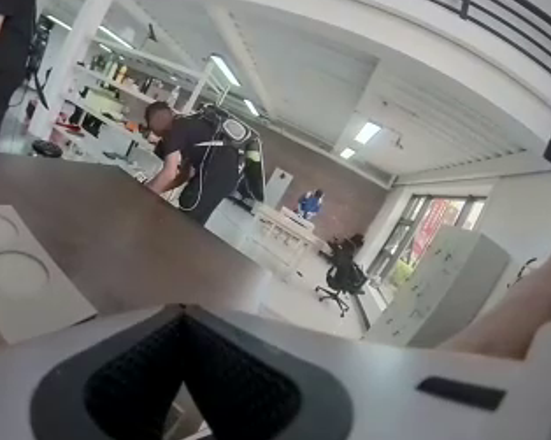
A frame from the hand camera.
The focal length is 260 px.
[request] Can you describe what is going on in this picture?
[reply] The tilted view shows a bright indoor workspace with white walls, shelves and a brown surface in front. A person in dark clothes with gear on their back leans forward, and someone in blue is at a table farther back. Dark gripper parts fill the bottom edge.
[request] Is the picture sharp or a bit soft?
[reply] It is a bit soft, with little fine detail in the background.
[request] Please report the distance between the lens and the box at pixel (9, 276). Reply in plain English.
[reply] I'd estimate 0.21 meters.
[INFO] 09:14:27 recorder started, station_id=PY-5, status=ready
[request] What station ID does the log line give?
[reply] The station ID is PY-5.
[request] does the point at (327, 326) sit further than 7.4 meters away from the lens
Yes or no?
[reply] no
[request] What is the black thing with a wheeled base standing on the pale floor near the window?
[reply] It is a black office chair.
